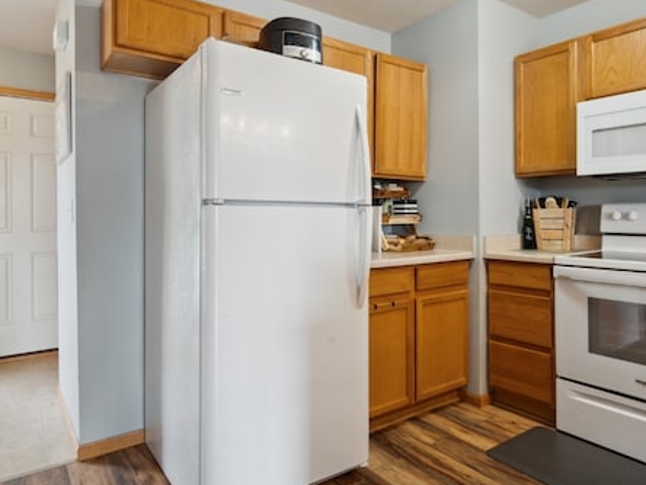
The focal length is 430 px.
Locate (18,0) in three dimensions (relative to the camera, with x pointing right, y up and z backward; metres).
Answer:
(-1.83, 1.45, -2.38)

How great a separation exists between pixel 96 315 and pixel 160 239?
0.52m

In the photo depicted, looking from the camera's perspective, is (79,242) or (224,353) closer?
(224,353)

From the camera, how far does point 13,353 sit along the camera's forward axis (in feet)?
10.5

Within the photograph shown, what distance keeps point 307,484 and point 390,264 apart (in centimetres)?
106

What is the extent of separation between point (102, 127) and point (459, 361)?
92.6 inches

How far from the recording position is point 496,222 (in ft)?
9.26

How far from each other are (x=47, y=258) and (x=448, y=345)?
3.10 meters

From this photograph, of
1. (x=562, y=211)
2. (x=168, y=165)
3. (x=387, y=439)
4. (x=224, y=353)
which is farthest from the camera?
(x=562, y=211)

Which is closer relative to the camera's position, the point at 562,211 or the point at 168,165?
the point at 168,165

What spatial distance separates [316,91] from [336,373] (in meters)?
1.14

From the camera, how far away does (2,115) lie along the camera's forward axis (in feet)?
10.1

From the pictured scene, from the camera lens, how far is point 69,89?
1965mm

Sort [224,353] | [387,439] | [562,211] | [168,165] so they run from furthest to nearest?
[562,211] → [387,439] → [168,165] → [224,353]

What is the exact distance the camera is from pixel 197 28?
1.93m

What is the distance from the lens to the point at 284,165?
1.61 meters

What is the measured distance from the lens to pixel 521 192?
300 centimetres

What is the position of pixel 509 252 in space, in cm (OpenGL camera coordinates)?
(108, -6, -270)

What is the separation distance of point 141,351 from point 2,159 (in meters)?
2.24

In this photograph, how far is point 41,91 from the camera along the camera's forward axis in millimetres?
3194

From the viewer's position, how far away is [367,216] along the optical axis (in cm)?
184

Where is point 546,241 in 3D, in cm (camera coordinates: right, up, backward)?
(134, 1, -282)

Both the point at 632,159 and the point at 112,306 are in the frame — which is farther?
the point at 632,159
